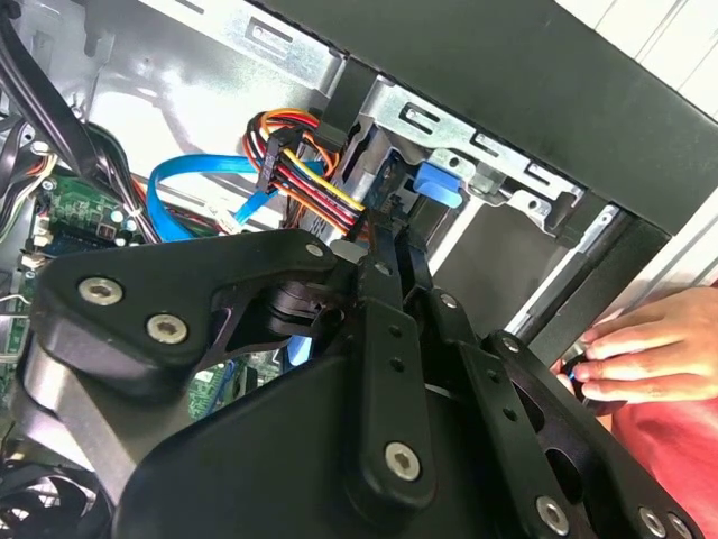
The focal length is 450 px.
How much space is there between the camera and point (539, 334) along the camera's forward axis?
0.576ft

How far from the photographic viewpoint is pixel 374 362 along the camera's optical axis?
79mm

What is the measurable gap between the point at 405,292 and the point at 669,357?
1.103ft

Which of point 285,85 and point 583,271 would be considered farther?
point 285,85

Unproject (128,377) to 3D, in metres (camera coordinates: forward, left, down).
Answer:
(0.065, 0.034, 0.016)

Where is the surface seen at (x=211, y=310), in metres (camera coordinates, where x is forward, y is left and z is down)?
(0.079, 0.026, 0.008)

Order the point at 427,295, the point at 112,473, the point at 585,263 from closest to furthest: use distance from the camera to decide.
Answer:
the point at 112,473 < the point at 427,295 < the point at 585,263

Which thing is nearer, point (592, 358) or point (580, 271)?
point (580, 271)

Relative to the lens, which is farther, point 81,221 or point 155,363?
point 81,221

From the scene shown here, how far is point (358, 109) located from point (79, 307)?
0.298ft

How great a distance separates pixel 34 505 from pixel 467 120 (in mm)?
399

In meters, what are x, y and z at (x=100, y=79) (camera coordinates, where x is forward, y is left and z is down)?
(0.264, 0.154, -0.113)

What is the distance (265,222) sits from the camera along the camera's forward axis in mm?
317

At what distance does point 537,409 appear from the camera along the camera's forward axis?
4.07 inches

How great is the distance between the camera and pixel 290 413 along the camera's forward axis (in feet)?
0.230

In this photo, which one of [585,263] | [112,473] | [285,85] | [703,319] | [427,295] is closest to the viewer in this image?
[112,473]

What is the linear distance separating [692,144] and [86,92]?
251 millimetres

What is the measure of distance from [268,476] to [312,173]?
0.360 feet

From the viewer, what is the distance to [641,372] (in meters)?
0.362

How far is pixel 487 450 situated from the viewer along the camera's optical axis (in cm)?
7.5

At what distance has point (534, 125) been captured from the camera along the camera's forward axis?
131 mm

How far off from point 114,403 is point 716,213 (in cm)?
46.0

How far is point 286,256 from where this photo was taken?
0.333ft
